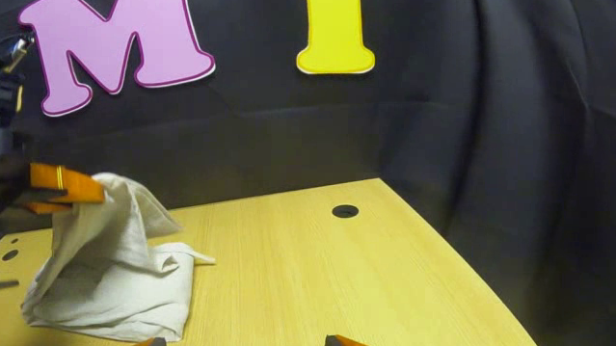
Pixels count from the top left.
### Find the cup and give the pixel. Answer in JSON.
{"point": null}

### I want to know how far the wooden table at (298, 290) is from the camera. In inches, please. Answer in JSON.
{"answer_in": 17.1}

### From this vantage point, how far off is the spot at pixel (216, 233) (inches)? Answer in JSON.
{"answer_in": 23.5}

